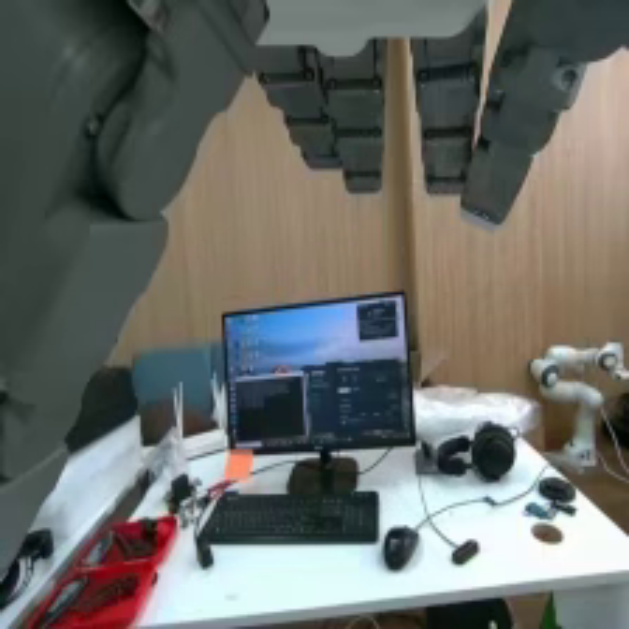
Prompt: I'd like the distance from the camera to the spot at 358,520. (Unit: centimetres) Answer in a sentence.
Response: Looking through the camera, the spot at 358,520 is about 92 centimetres away.

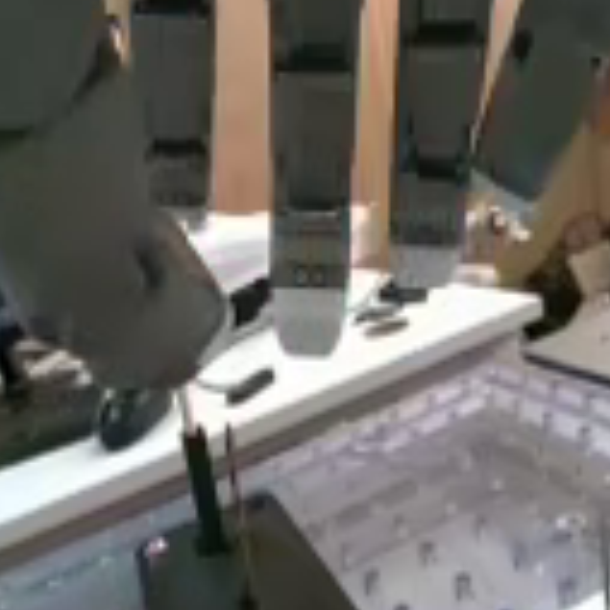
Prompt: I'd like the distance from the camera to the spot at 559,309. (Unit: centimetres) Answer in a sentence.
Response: Looking through the camera, the spot at 559,309 is about 304 centimetres away.

